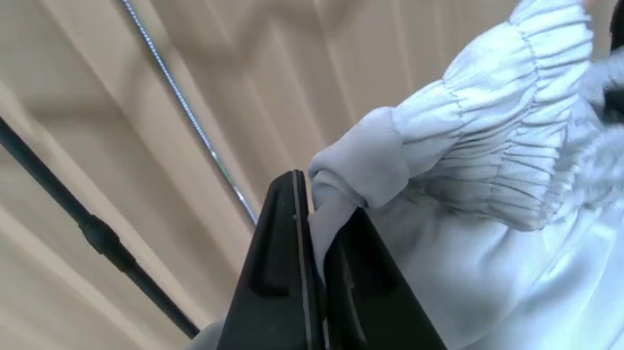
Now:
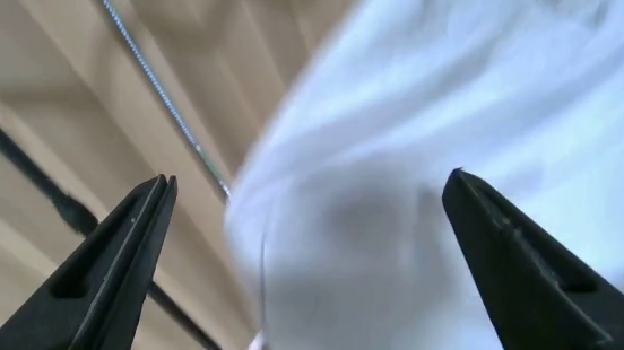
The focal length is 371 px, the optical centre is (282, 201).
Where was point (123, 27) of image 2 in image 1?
[156, 53]
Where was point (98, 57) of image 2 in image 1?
[130, 78]
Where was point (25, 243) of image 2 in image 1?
[47, 252]
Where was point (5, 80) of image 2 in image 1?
[39, 97]
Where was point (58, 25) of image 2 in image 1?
[93, 47]
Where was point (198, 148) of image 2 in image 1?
[221, 169]
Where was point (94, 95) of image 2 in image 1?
[123, 114]
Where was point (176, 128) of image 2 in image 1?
[201, 149]
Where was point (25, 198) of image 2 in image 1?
[50, 210]
